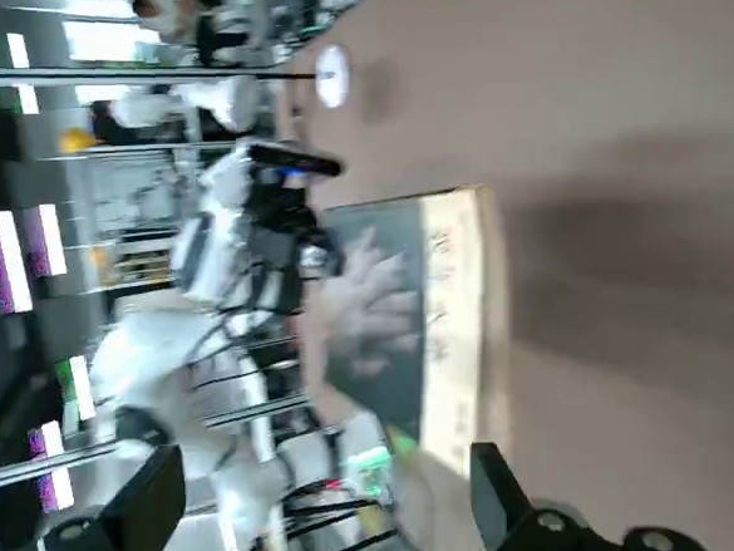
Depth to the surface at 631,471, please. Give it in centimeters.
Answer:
53.5 cm
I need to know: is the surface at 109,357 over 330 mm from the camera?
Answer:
yep
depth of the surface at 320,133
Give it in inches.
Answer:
49.5 in
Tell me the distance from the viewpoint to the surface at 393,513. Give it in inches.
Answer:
46.6 in
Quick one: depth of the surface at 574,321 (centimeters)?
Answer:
58.1 cm
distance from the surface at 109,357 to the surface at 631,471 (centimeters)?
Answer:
73.9 cm
